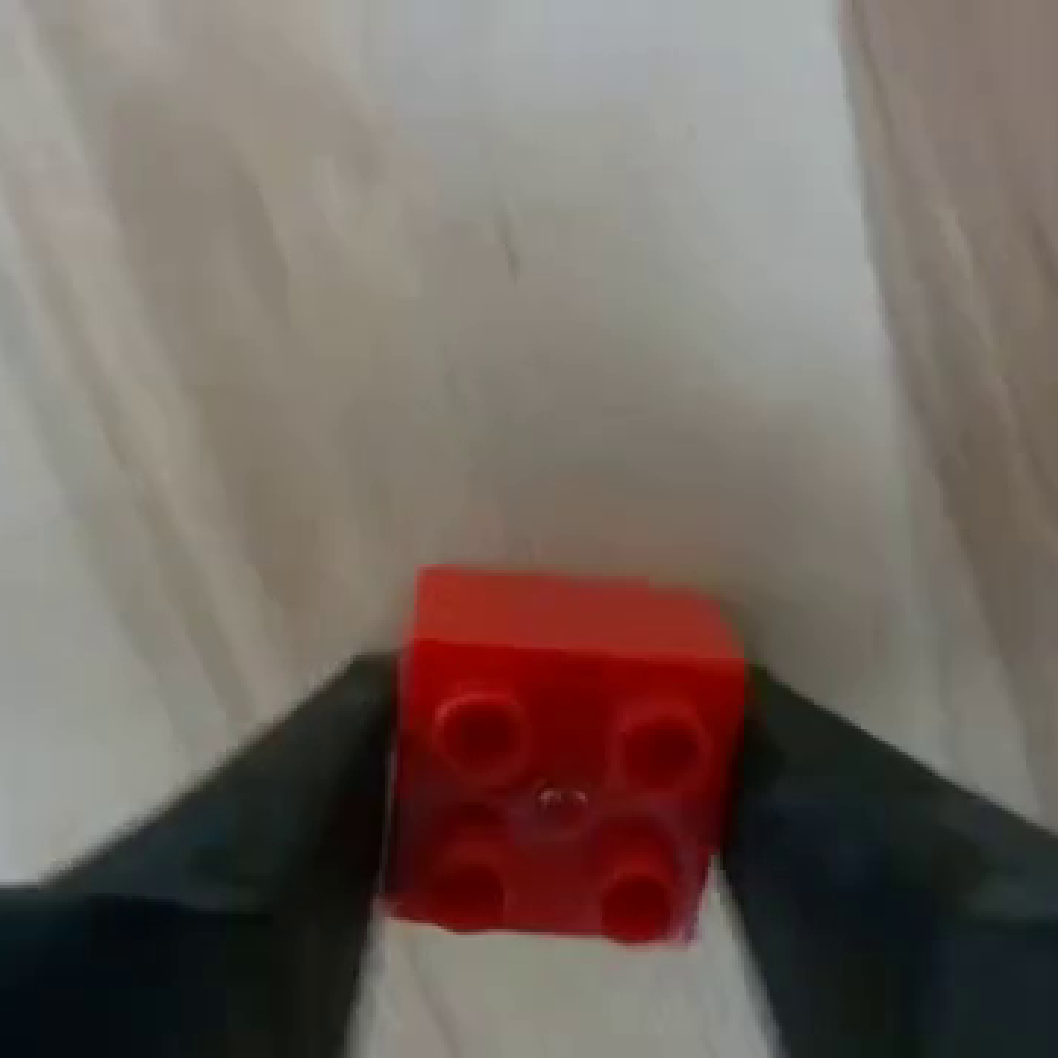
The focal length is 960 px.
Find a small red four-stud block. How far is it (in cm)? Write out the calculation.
Position in the image: (568, 756)
Endpoints: (553, 932), (580, 580)
Size in pixels = √((580 - 553)² + (932 - 580)²) = 353 px
Real size ≈ 3.4 cm
Depth = focal length · real size / size in pixels = 960 · 3.4 / 353 = 9.2 cm
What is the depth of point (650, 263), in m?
0.086
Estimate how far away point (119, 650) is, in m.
0.098
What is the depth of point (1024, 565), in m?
0.093
